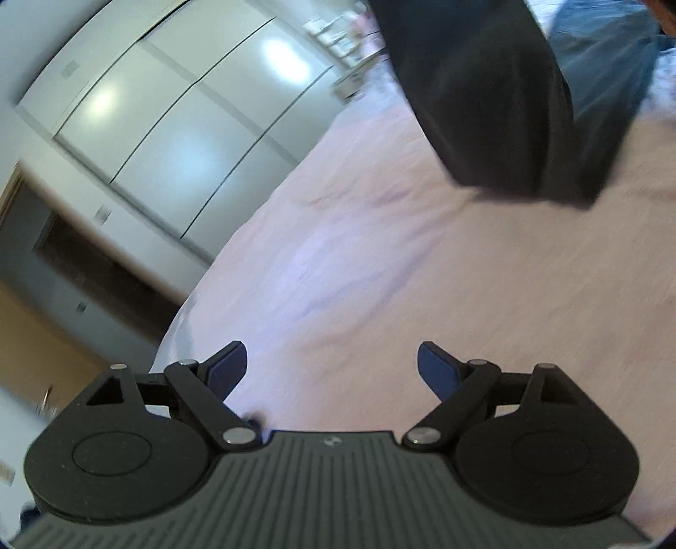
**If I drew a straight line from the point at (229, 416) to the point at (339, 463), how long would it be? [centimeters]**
Approximately 3.0 centimeters.

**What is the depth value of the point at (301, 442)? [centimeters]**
Maybe 6.1 centimeters.

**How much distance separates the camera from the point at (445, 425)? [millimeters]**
Approximately 66 millimeters.

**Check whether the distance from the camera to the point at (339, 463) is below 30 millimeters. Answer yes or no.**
no

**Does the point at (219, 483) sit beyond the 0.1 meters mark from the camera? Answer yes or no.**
no

